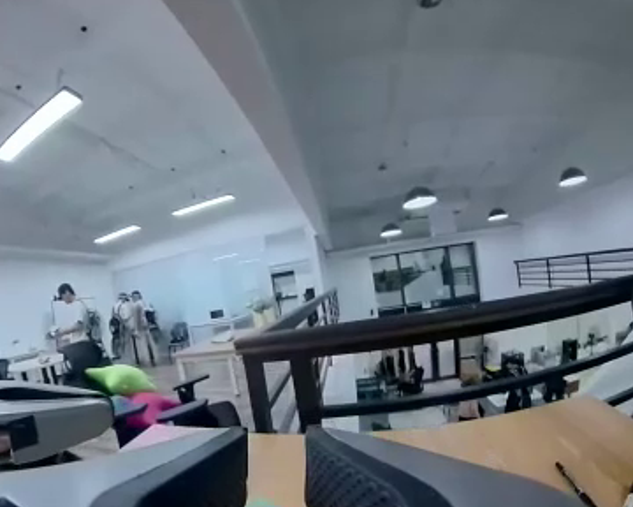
Which is at less depth: pixel (138, 356) or pixel (401, 78)?
(1) pixel (401, 78) (2) pixel (138, 356)
1
Measured from the camera, is pixel (166, 106) farther than pixel (489, 141)?
(1) Yes (2) No
2
Which is nearest the camera out of pixel (192, 87) and pixel (111, 191)?
(1) pixel (111, 191) (2) pixel (192, 87)
2
Quick one: depth of pixel (324, 58)?
(1) 278 centimeters (2) 78 centimeters (3) 147 centimeters (4) 526 centimeters
1
